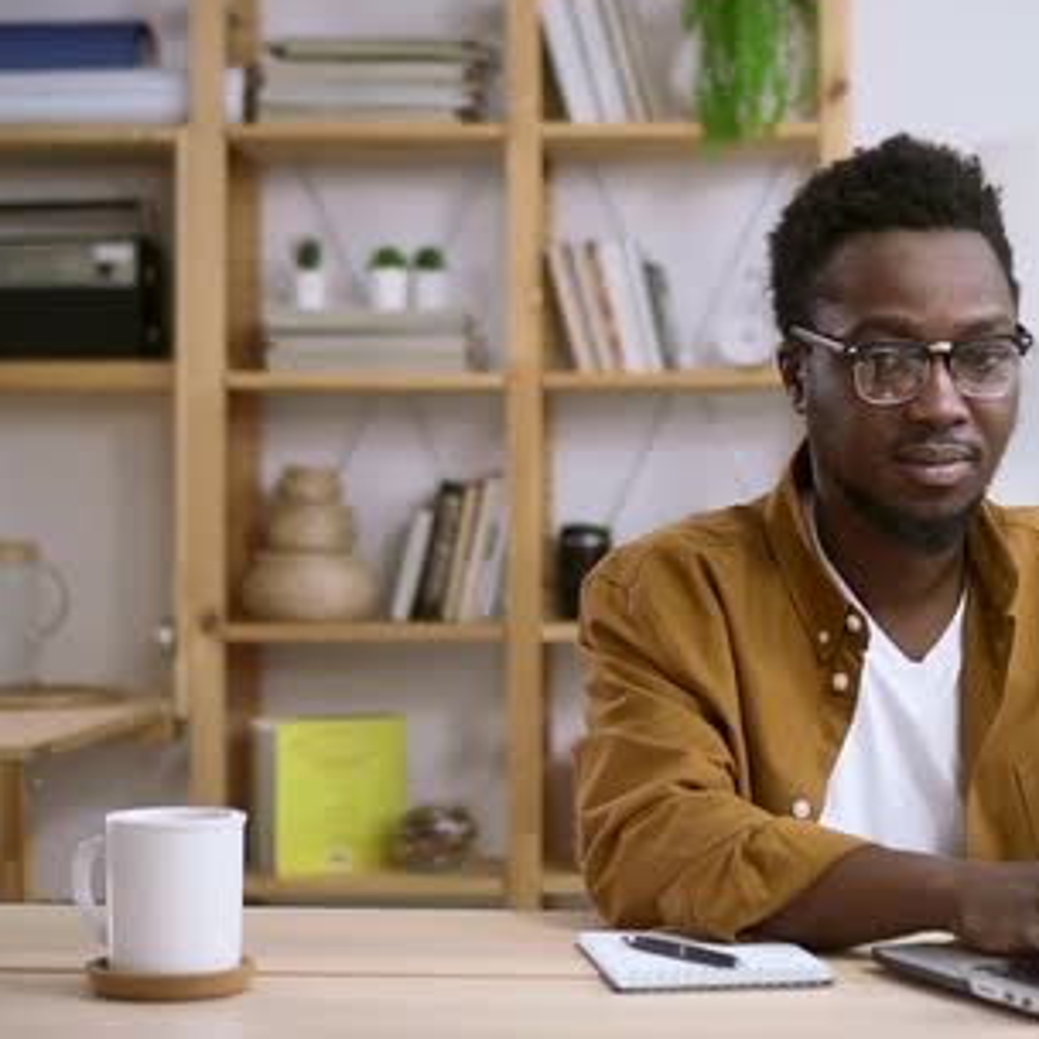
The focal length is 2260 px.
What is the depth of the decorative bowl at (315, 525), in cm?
369.9
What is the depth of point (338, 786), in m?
3.664
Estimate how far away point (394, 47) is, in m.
3.707
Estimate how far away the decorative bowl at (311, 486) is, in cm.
373.6
